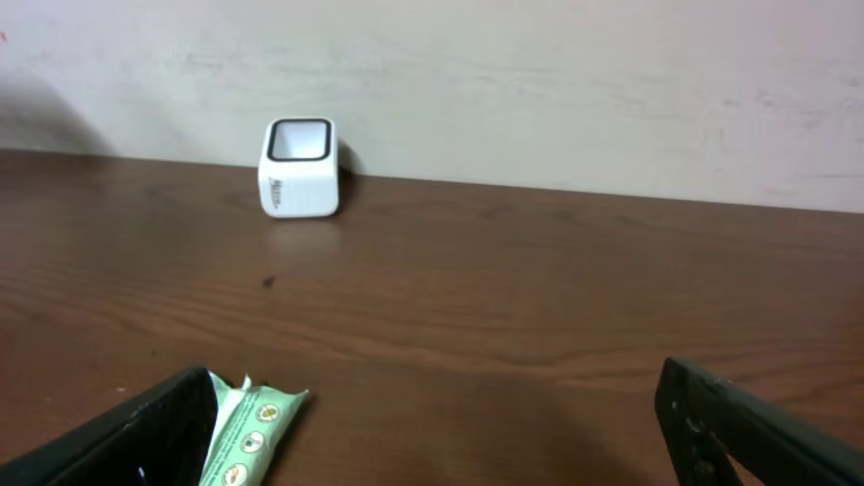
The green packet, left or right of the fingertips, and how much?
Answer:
Left by 9.9 centimeters.
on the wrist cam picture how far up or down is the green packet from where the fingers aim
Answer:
Down by 12.1 centimeters.
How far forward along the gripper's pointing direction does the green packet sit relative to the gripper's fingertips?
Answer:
11.6 centimeters.
